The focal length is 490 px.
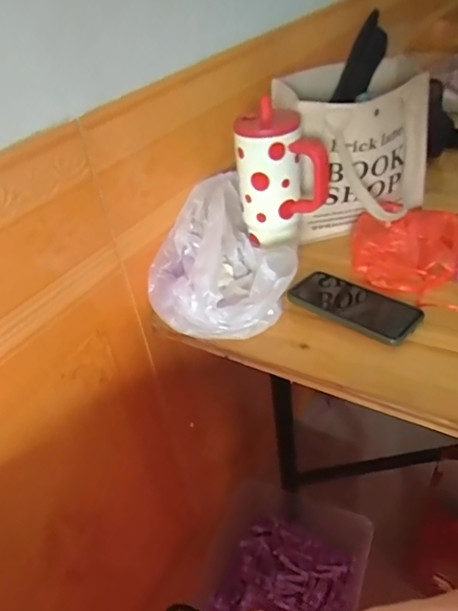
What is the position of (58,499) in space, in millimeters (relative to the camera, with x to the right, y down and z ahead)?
(-222, 253, 635)

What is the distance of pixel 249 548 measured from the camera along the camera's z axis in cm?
112.0

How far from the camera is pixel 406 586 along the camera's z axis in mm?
954

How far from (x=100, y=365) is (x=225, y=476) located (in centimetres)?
54.5

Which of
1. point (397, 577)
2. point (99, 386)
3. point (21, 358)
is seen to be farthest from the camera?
point (397, 577)

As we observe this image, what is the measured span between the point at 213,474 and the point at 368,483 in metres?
0.363

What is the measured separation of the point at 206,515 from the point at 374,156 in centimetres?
81.9

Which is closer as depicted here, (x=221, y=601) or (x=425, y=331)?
(x=425, y=331)

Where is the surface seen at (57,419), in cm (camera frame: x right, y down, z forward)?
(-21.1, 14.0, 60.1)

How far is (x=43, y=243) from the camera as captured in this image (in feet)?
1.740

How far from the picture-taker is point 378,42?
754mm

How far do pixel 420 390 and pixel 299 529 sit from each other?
75.4 centimetres

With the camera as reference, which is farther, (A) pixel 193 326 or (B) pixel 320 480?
(B) pixel 320 480

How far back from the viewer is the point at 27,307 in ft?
1.751

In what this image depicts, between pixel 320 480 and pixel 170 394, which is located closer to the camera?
pixel 170 394

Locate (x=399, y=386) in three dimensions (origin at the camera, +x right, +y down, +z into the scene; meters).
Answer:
(0.187, 0.089, 0.533)

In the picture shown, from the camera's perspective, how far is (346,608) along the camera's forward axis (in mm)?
1006

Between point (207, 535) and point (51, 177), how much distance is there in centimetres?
87.4

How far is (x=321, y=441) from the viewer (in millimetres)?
1297

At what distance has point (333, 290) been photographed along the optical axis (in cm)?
81.7

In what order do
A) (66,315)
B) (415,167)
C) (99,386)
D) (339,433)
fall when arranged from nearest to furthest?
(66,315) < (99,386) < (415,167) < (339,433)

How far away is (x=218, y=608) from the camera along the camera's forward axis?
982 millimetres

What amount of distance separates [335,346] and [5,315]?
373 mm
